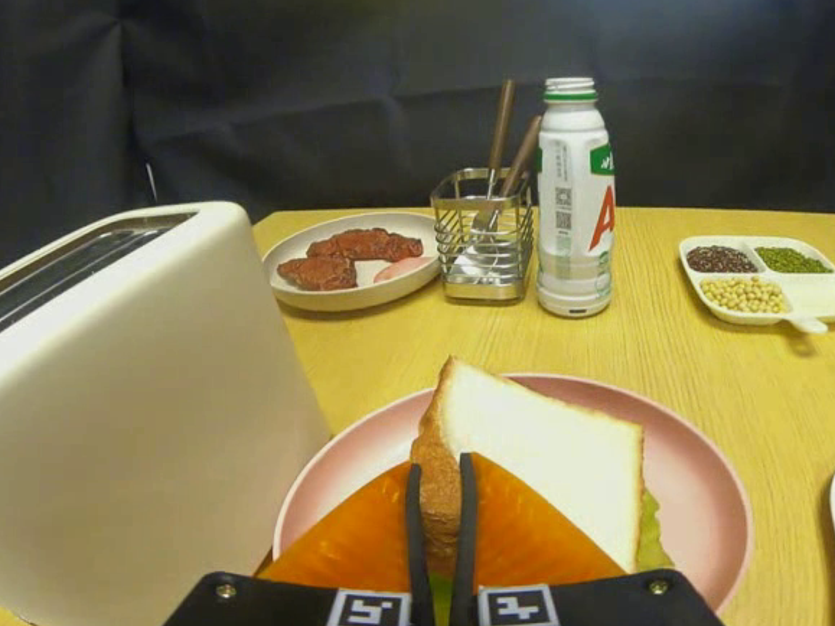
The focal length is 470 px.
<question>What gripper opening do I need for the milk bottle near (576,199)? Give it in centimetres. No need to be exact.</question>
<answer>6 centimetres</answer>
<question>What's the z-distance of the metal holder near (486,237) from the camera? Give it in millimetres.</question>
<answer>411 millimetres</answer>
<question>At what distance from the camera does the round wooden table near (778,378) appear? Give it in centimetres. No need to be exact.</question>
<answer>27 centimetres</answer>
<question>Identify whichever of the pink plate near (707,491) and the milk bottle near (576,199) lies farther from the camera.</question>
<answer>The milk bottle</answer>
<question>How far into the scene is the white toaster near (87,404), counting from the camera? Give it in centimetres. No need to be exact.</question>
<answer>11 centimetres</answer>
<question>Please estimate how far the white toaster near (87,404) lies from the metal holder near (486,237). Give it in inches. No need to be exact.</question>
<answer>14 inches</answer>
